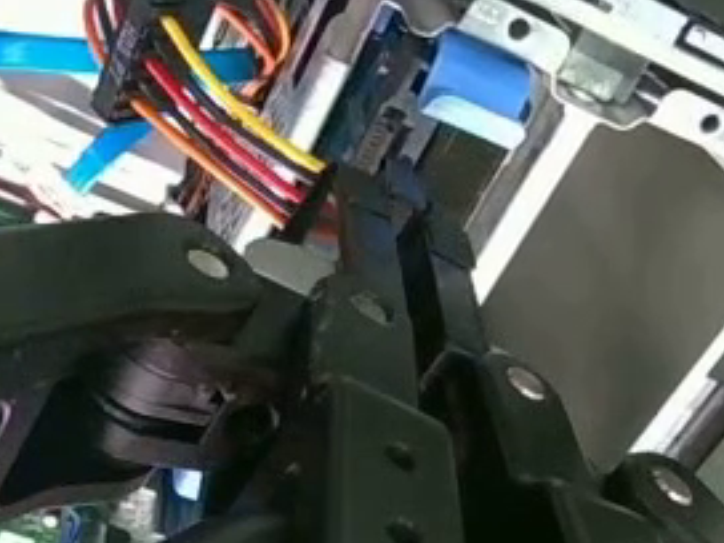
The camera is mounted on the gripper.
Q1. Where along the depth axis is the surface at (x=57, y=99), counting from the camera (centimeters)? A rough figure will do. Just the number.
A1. 32

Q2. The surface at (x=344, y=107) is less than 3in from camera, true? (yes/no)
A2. no

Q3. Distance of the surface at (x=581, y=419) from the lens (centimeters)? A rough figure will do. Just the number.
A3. 25

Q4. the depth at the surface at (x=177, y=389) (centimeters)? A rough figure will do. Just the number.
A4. 11

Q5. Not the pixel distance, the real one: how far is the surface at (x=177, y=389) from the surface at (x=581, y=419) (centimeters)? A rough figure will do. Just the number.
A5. 16

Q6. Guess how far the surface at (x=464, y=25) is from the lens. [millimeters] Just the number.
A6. 160

